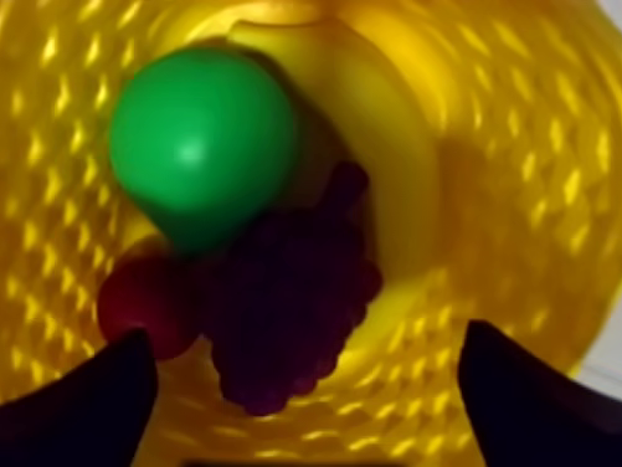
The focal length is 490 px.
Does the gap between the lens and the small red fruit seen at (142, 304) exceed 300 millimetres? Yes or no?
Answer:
No.
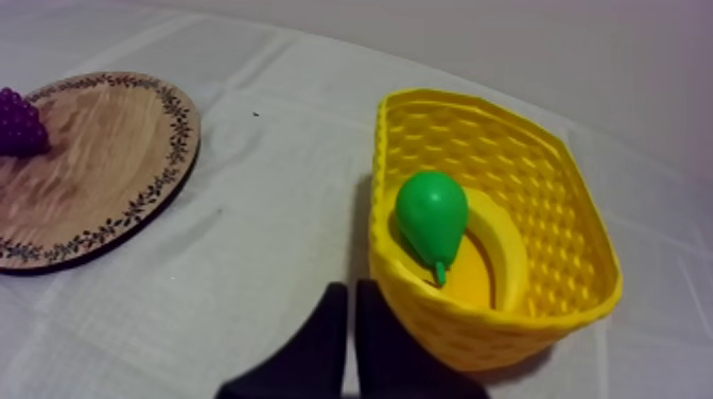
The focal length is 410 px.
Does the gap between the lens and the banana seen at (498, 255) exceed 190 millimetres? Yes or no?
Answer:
Yes.
